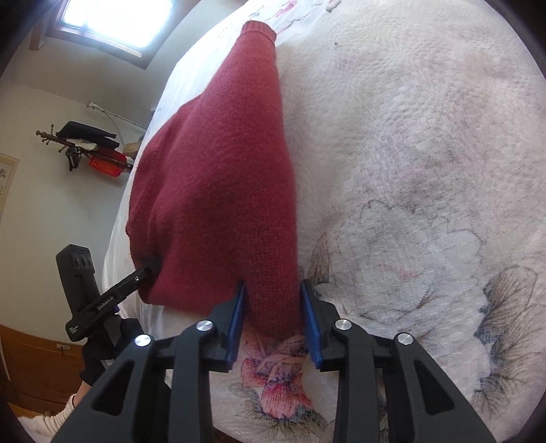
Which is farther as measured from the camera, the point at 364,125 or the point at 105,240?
the point at 105,240

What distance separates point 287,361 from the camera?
4.42 inches

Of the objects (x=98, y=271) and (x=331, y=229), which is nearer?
(x=331, y=229)

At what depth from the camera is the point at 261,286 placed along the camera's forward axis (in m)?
0.109

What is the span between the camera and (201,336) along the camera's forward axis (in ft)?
0.233

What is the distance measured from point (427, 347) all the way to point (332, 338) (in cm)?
4.4

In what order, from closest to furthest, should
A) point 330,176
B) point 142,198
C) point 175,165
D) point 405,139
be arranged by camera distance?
1. point 405,139
2. point 330,176
3. point 175,165
4. point 142,198

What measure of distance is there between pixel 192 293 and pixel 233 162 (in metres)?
0.102

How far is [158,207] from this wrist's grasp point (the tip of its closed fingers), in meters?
0.141

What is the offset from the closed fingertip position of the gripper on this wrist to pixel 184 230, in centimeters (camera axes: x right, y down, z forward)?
(-6.4, -3.8, 0.8)

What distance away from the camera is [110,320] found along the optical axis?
190 millimetres

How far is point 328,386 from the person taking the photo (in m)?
0.087

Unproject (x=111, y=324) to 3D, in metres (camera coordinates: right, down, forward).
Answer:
(-0.209, 0.119, 0.189)

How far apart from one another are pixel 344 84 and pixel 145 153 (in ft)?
0.849

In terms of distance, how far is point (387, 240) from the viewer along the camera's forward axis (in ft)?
0.284

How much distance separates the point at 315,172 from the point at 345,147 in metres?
0.024

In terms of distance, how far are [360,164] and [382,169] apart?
0.013 metres

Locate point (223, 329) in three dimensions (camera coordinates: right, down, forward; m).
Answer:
(-0.021, 0.041, 0.080)

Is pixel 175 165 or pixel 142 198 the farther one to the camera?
pixel 142 198

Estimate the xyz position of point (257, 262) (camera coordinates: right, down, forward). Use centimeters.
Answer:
(-0.9, 1.6, 10.9)

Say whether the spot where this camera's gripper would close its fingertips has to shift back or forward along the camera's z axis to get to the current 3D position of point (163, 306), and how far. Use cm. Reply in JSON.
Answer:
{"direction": "forward", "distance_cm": 11.1}

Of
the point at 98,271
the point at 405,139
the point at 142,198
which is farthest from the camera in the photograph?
the point at 98,271

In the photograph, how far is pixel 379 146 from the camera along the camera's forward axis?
95mm

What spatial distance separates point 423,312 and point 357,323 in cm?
3.3

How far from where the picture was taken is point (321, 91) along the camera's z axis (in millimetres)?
127

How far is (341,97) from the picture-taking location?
0.114 m

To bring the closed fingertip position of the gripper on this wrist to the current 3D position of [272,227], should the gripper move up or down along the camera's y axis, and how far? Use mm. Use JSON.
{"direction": "up", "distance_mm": 39}
